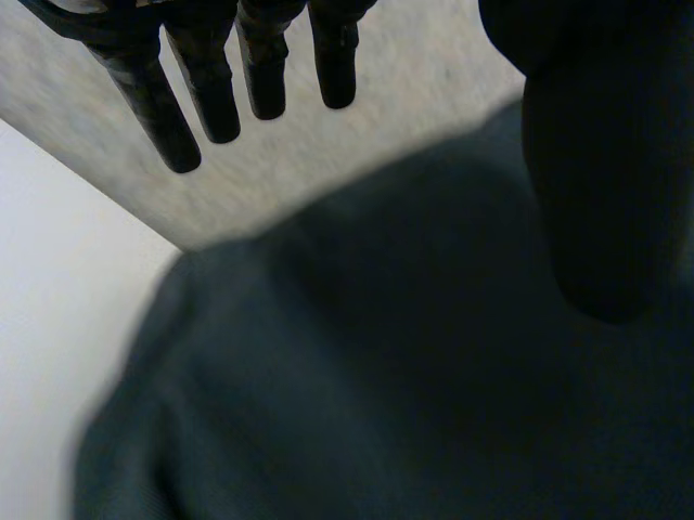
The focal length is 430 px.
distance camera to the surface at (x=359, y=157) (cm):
50.7
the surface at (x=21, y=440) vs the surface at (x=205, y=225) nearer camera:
surface at (x=21, y=440)
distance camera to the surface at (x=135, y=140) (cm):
47.1
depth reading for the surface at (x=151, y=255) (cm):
45.7
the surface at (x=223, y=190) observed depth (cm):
49.8
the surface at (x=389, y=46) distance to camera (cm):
47.7
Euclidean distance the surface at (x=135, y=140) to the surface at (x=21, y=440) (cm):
31.9
